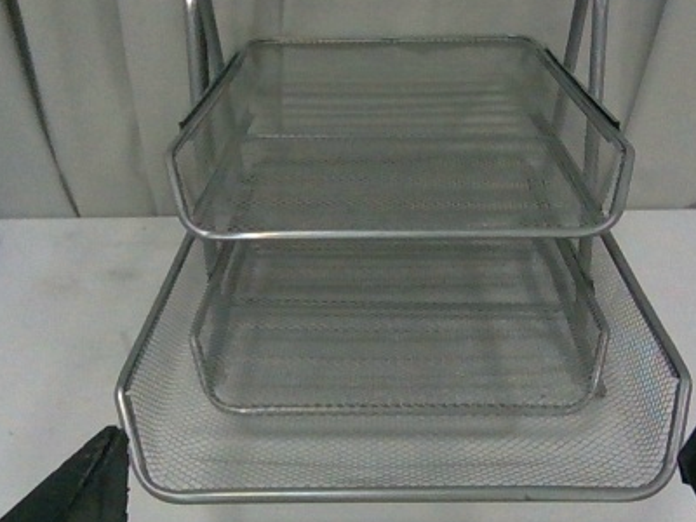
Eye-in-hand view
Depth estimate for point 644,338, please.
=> Approx. 34.6 centimetres.
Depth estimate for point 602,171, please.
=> Approx. 43.5 centimetres.
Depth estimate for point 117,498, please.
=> Approx. 9.3 centimetres.
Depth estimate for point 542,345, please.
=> Approx. 54.4 centimetres.
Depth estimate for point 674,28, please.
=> Approx. 63.0 centimetres.
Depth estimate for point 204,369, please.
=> Approx. 43.2 centimetres.
